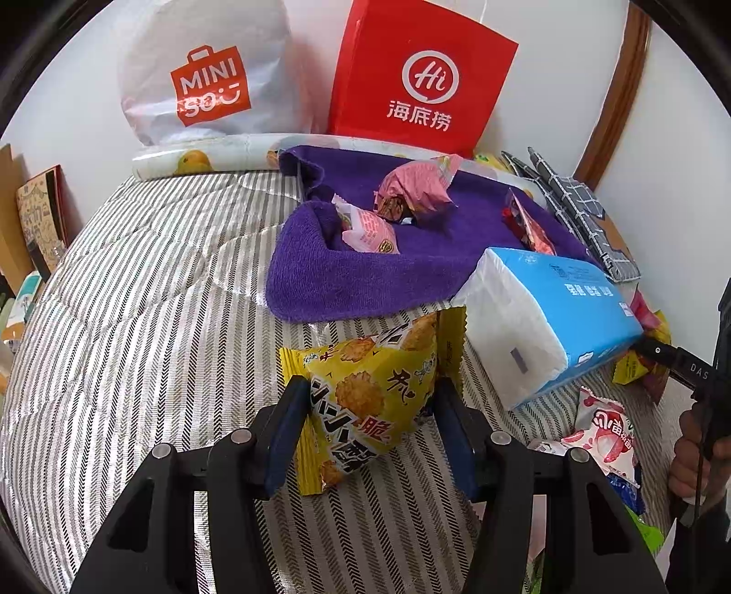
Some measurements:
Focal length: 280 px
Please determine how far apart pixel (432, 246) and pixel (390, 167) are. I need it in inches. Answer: approx. 5.4in
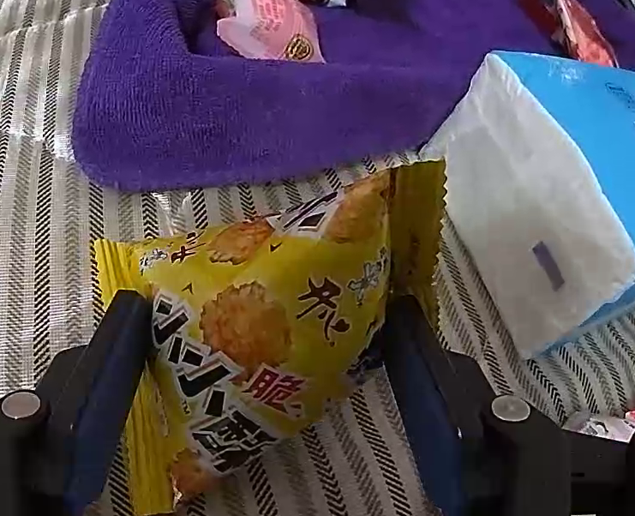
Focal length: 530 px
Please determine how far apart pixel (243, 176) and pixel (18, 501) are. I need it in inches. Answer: approx. 4.8in
